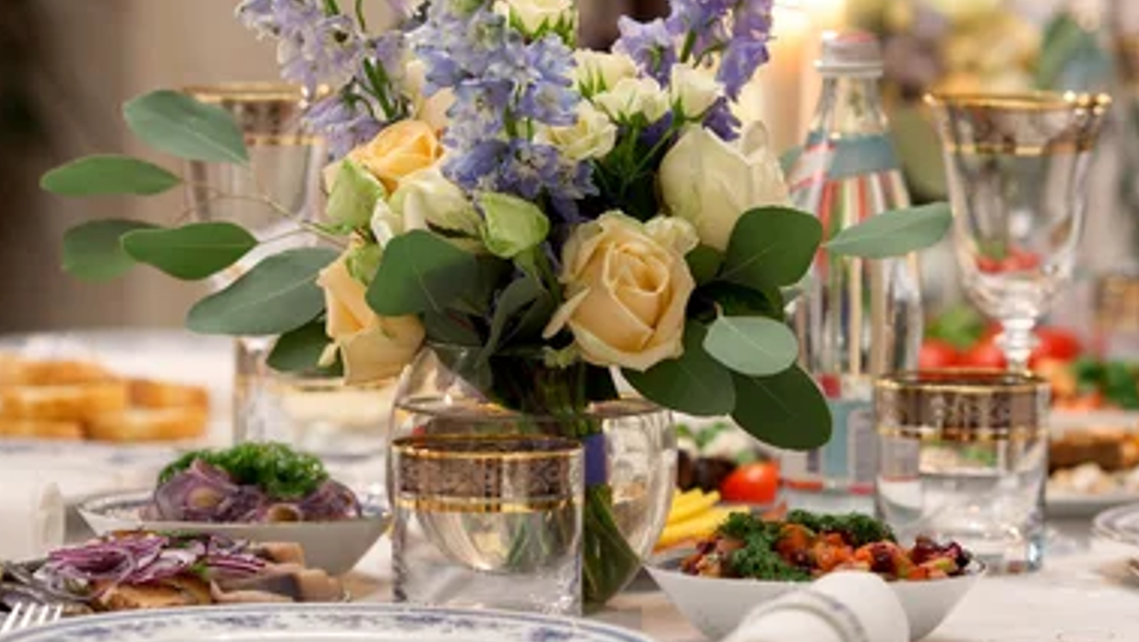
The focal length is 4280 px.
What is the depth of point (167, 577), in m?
1.830
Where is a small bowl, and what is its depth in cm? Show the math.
Pixel: (748, 595)
Opposite edges: (661, 589), (965, 595)
Size in the image = √((965 − 661)² + (595 − 589)²) = 304 px
Actual size ≈ 12.8 cm
Depth = focal length × actual size ÷ size in the image = 4280 × 12.8 ÷ 304 = 180.2 cm
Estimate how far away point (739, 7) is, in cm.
190.0
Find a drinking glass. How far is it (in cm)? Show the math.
Pixel: (257, 212)
Opposite edges: (251, 438), (260, 85)
Size in the image = √((260 − 251)² + (438 − 85)²) = 353 px
Actual size ≈ 17.6 cm
Depth = focal length × actual size ÷ size in the image = 4280 × 17.6 ÷ 353 = 213.4 cm
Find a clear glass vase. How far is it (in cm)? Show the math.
Pixel: (571, 414)
Opposite edges: (417, 357), (664, 516)
Size in the image = √((664 − 417)² + (516 − 357)²) = 294 px
Actual size ≈ 13.2 cm
Depth = focal length × actual size ÷ size in the image = 4280 × 13.2 ÷ 294 = 192.2 cm
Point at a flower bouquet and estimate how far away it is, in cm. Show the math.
Pixel: (525, 179)
Opposite edges: (46, 179), (941, 206)
Size in the image = √((941 − 46)² + (206 − 179)²) = 895 px
Actual size ≈ 39.0 cm
Depth = focal length × actual size ÷ size in the image = 4280 × 39.0 ÷ 895 = 186.5 cm
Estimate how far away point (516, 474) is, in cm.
181.3
